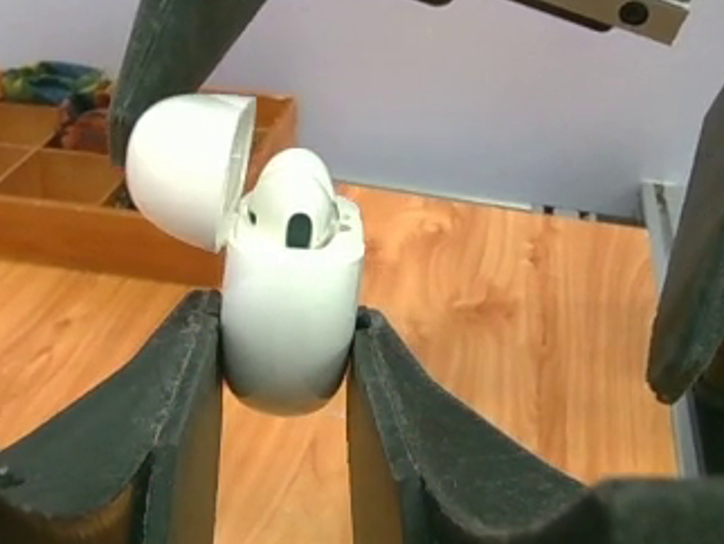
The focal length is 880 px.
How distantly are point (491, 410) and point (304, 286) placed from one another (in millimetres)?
407

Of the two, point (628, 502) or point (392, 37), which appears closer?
point (628, 502)

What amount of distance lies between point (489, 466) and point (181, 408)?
0.034 m

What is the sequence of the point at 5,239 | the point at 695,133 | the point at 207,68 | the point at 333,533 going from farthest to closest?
1. the point at 695,133
2. the point at 5,239
3. the point at 333,533
4. the point at 207,68

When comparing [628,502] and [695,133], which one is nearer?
[628,502]

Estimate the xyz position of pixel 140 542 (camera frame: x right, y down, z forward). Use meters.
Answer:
(-0.018, 0.022, 0.073)

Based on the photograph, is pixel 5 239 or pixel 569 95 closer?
pixel 5 239

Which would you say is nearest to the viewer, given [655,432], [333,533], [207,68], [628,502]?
[628,502]

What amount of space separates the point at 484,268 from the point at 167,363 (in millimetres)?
553

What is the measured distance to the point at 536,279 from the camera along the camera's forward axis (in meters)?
0.640

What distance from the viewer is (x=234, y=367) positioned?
0.126 metres

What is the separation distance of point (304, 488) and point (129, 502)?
390mm

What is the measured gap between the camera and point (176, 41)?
5.59 inches

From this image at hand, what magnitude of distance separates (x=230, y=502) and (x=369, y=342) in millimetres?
336

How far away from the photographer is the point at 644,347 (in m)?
0.578

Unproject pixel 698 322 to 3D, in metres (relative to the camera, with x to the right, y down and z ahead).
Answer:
(0.049, 0.007, 0.133)

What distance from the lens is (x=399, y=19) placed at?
0.774m

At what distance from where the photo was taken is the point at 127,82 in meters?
0.139

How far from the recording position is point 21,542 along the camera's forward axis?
43 mm

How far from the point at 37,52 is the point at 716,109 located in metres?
0.824

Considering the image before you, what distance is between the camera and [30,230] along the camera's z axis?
0.596 meters

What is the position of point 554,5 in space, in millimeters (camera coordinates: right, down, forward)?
(41, -57, 187)

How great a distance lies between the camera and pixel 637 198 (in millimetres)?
813
